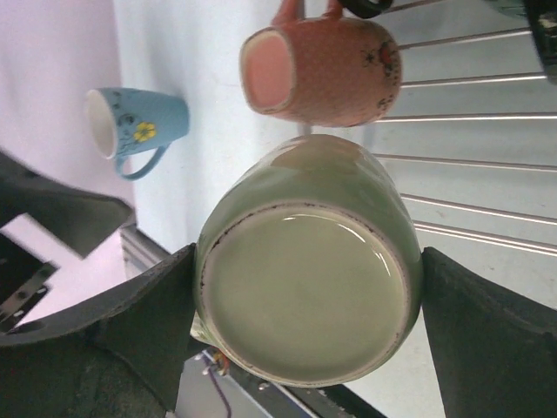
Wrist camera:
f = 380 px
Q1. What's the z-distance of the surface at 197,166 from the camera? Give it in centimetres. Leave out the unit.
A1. 53.4

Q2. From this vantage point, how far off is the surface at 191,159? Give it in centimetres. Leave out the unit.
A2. 53.9

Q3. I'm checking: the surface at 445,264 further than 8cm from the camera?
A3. yes

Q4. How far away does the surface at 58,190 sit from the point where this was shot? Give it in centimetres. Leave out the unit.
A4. 25.5

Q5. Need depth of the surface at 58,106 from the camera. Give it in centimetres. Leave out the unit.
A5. 65.3

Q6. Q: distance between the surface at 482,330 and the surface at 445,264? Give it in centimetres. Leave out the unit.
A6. 3.2

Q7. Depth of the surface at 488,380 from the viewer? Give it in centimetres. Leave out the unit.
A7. 8.3

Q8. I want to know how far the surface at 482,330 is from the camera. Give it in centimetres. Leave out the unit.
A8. 8.6

